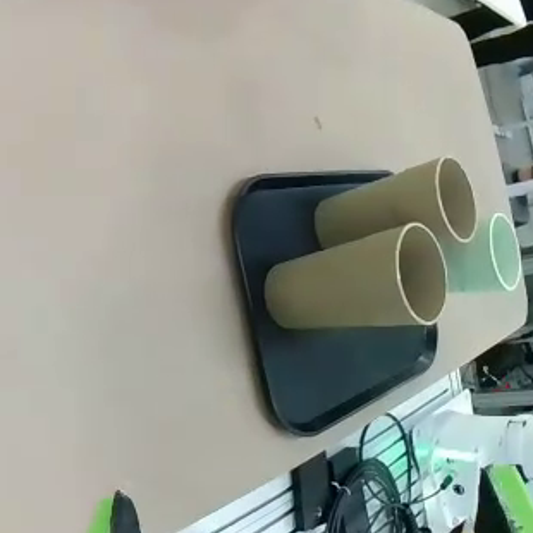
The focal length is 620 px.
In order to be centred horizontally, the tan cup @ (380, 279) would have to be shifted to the left.
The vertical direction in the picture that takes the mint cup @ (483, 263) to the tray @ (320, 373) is down.
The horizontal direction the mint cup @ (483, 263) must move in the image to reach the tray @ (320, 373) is left.
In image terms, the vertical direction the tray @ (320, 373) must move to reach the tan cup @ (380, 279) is up.
